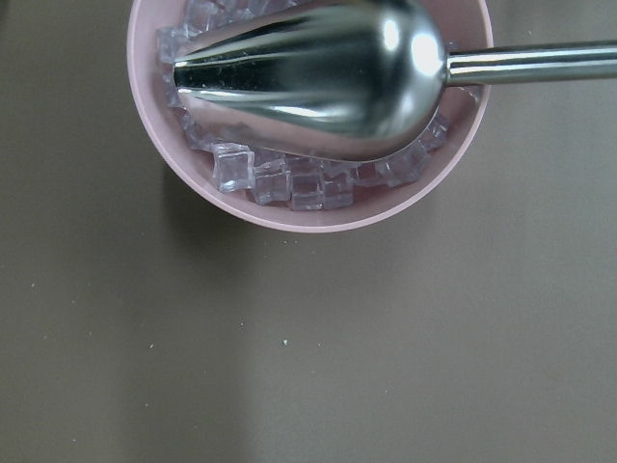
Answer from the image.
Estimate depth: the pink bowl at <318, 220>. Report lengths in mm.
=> approx. 259 mm
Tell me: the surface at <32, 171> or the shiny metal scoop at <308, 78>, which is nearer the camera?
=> the shiny metal scoop at <308, 78>
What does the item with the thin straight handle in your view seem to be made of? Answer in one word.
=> Metal
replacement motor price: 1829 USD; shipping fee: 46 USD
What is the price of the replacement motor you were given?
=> 1829 USD
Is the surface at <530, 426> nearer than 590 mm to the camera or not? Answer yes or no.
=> yes
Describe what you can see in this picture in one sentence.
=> A shiny metal scoop rests over a round pink container filled with clear cubes, on a plain greyish-brown surface.
